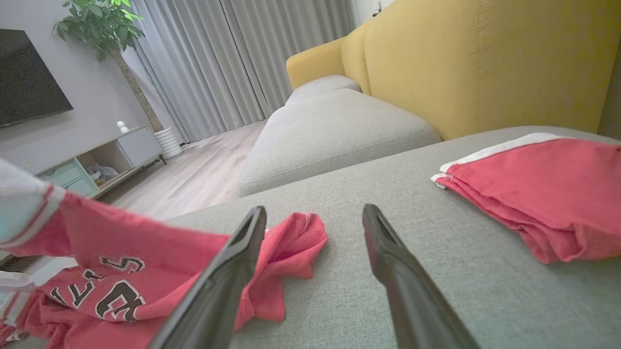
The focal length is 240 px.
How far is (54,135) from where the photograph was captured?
6.538 ft

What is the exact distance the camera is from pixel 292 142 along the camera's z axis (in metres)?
0.698

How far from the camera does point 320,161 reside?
59.6 cm

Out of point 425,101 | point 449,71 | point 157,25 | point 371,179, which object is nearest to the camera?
point 371,179

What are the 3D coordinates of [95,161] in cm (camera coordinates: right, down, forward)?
(-218.0, -32.8, 234.9)

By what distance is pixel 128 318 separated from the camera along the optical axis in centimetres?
22.2

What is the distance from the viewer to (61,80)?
2168mm

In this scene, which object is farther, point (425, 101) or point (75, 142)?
point (75, 142)

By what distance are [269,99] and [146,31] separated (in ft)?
6.082

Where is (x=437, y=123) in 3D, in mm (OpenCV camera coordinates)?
(333, -183, 621)

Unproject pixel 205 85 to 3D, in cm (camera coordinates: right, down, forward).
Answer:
(-152.5, -158.0, 344.3)

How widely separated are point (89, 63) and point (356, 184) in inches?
141.57

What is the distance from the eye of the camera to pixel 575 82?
0.439 meters

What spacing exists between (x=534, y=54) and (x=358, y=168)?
399mm

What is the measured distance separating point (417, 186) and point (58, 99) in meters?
3.096

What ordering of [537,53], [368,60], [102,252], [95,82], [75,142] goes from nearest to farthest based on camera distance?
[102,252] → [537,53] → [368,60] → [75,142] → [95,82]

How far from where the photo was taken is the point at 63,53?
2241mm

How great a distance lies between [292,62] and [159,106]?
2174 millimetres

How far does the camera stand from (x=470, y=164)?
24.9 centimetres

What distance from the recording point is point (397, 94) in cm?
93.0

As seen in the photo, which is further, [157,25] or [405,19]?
[157,25]

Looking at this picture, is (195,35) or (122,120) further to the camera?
(195,35)

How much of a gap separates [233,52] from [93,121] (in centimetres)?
188.5
